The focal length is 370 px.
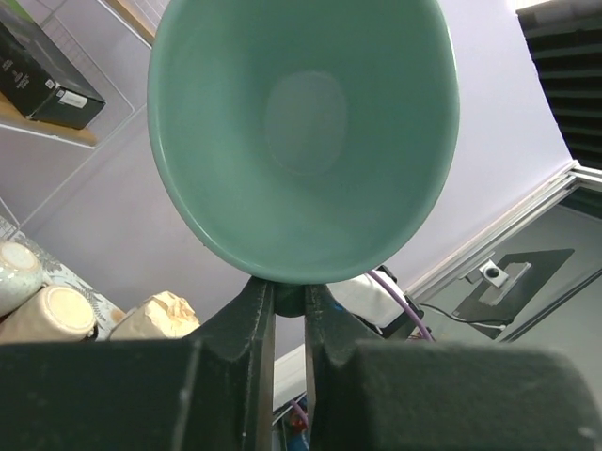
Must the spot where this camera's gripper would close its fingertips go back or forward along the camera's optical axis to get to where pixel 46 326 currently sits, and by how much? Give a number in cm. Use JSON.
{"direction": "forward", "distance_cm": 30.8}

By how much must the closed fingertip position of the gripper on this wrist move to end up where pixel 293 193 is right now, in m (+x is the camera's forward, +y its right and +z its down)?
(-0.007, 0.001, -0.032)

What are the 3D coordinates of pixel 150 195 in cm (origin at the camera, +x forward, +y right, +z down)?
(70.7, -27.4, -6.4)

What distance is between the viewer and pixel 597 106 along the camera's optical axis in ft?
7.78

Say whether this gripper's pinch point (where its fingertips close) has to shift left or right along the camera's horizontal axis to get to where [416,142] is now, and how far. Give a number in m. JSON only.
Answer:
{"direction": "right", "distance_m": 0.041}

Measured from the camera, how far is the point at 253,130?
0.15 metres

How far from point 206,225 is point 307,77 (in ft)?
0.25

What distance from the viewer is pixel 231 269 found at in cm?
79.3

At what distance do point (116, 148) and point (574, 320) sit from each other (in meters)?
2.70

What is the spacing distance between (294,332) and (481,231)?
1.596 feet

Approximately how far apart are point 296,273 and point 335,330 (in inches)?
1.29

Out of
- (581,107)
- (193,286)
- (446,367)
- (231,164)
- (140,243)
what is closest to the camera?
(446,367)

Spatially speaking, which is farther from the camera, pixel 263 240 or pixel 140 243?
pixel 140 243

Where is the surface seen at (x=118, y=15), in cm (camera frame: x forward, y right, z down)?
(36.1, -17.4, -21.2)

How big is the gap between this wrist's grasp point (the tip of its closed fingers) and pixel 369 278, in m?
0.32

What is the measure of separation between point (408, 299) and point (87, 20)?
2.171 ft

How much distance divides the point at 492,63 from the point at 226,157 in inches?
30.20

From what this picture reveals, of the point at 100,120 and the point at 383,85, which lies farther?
the point at 100,120

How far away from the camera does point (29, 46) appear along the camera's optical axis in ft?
1.33

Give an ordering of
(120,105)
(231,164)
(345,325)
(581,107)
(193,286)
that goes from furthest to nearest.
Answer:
1. (581,107)
2. (193,286)
3. (120,105)
4. (231,164)
5. (345,325)

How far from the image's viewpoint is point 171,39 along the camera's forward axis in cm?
9.9

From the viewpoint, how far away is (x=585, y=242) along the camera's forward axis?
8.478 feet

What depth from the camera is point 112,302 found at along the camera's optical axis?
2.509ft

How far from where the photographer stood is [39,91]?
1.299 ft

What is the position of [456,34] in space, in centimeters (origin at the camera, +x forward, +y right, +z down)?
(67.7, 30.3, -36.2)

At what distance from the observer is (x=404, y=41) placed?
0.11 metres

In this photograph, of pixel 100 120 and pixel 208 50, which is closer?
pixel 208 50
